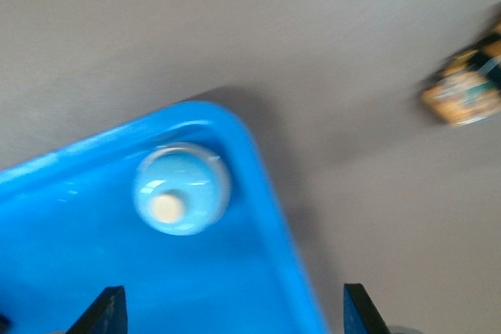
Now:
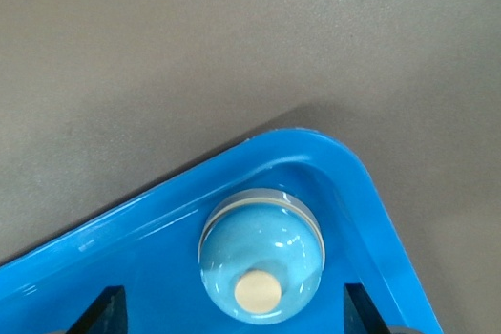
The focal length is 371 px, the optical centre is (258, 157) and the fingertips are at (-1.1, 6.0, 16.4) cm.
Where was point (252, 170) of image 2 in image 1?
[173, 126]
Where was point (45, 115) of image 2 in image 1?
[41, 70]
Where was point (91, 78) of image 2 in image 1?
[75, 48]
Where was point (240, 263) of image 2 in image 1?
[161, 189]
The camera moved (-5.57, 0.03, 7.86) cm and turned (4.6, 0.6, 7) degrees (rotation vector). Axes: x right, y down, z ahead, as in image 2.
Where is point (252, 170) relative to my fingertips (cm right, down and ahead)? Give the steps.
Same point in image 1: (173, 126)
Lens distortion: small
Corrected for the turn = (173, 126) rotated by (-4.6, -0.6, -7) degrees = (168, 167)
Parallax in x = 168 − 252 = -84 px
Pixels from centre = 168 − 258 = -90 px
Depth = (focal length × move right − pixels from centre × move ahead) / parallax = (371 × (-5.57) − (-90) × 7.86) / (-84) = (-2066.47 − (-707.4)) / (-84) = -1359.07 / (-84) = 16.2 cm
Right of the camera = (x − centre x) × depth / focal length = (252 − 258) × 16.2 / 371 = -0.3 cm
Down from the camera = (y − centre y) × depth / focal length = (170 − 157) × 16.2 / 371 = 0.6 cm
From the fingertips = (right, down, depth) − fingertips = (-0.3, 0.6, 16.2) − (-1.1, 6.0, 16.4) = (0.8, -5.4, -0.2) cm
Between the fingers? no
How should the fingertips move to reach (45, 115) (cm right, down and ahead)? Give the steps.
Same point in image 1: (41, 70)
Lens distortion: small, but the point shifts too little to triangulate reliably
Depth ≈ 18.7 cm
Right of the camera ≈ -10.9 cm
Down from the camera ≈ -2.1 cm
From the fingertips = (right, down, depth) − fingertips = (-10.9, -2.1, 18.7) − (-1.1, 6.0, 16.4) = (-9.8, -8.1, 2.3) cm
Between the fingers? no
